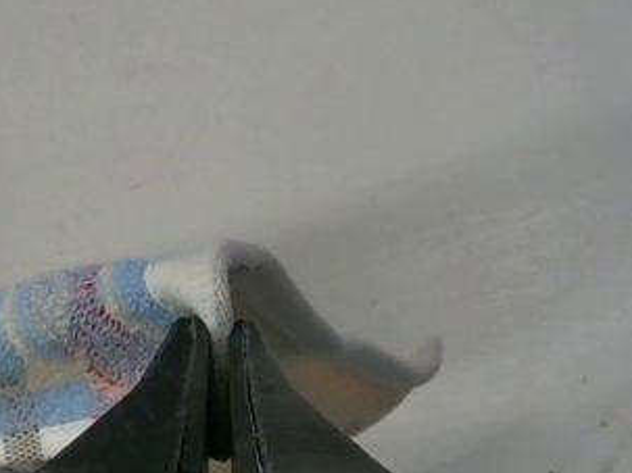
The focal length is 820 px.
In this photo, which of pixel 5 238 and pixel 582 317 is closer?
pixel 582 317

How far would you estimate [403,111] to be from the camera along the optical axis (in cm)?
50.5

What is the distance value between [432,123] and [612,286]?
136 mm

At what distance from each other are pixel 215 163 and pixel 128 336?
0.389 m

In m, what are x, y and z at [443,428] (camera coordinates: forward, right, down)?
(0.461, 0.069, 0.106)

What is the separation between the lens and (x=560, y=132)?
0.477 m

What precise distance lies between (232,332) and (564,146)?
1.245 feet

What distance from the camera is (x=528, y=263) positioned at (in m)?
0.467

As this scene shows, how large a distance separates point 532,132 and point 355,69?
115mm

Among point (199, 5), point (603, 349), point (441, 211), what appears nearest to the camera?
point (603, 349)

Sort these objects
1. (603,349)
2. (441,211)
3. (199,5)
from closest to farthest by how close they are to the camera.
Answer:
(603,349) → (441,211) → (199,5)

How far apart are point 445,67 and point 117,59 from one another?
230 millimetres

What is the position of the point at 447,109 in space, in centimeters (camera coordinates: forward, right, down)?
(49.8, 7.7, -7.6)

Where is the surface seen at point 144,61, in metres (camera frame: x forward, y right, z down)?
(0.567, -0.120, -0.123)

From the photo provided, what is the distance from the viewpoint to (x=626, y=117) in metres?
0.469

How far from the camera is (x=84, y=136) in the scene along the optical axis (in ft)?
1.864

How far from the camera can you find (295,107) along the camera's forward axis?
1.727 ft

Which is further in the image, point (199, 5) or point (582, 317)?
point (199, 5)

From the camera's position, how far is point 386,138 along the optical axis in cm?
50.5

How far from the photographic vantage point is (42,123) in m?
0.581

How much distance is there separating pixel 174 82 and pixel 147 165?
61mm

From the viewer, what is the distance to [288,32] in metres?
0.539
